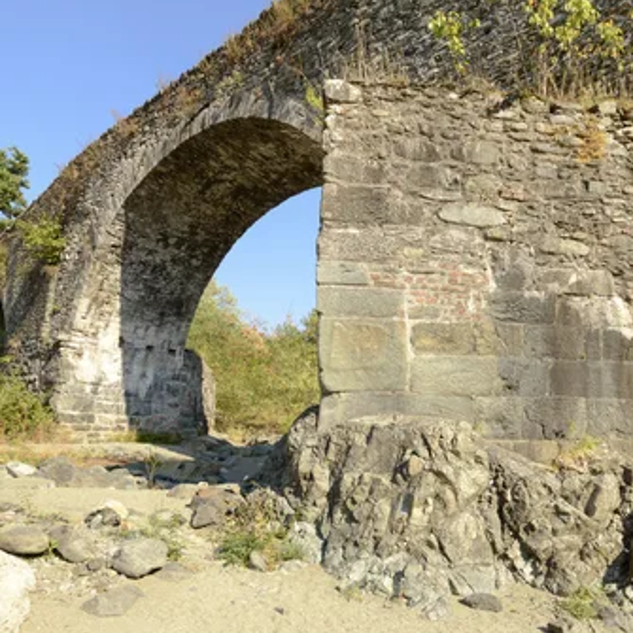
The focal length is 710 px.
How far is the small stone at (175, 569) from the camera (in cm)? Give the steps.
Endpoints: (157, 571), (193, 571)
True span ≈ 18.7 cm
Span in the image = 193 - 157 = 36 px
Depth = focal length · true span / span in the image = 710 · 18.7 / 36 = 368.8 cm
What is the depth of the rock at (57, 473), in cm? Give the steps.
Endpoints: (38, 472), (75, 472)
True span ≈ 34.1 cm
Span in the image = 75 - 38 = 37 px
Depth = focal length · true span / span in the image = 710 · 34.1 / 37 = 654.4 cm
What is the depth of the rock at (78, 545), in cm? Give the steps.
Endpoints: (51, 545), (97, 545)
True span ≈ 24.4 cm
Span in the image = 97 - 51 = 46 px
Depth = focal length · true span / span in the image = 710 · 24.4 / 46 = 376.6 cm
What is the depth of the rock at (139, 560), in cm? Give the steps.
Endpoints: (111, 558), (167, 558)
True span ≈ 29.1 cm
Span in the image = 167 - 111 = 56 px
Depth = focal length · true span / span in the image = 710 · 29.1 / 56 = 368.9 cm
